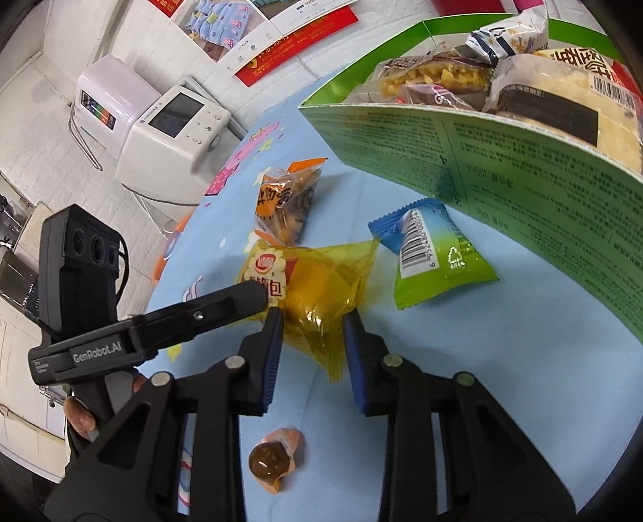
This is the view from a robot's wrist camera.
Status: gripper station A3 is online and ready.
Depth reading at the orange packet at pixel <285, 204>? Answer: roughly 18.3 centimeters
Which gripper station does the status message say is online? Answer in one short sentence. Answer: Gripper station A3 is online.
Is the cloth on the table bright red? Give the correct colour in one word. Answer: Blue
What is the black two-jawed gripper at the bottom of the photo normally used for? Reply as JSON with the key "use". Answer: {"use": "grasping and picking up objects"}
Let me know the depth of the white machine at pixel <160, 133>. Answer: roughly 50.3 centimeters
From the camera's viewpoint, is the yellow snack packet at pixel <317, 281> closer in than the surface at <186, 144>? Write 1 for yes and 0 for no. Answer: 1
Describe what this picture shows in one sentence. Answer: A black gripper reaches towards small wrapped snacks on a covered table, with a green box of more packets beside them and white equipment in the background.
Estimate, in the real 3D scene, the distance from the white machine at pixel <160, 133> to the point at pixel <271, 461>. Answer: roughly 69.5 centimeters
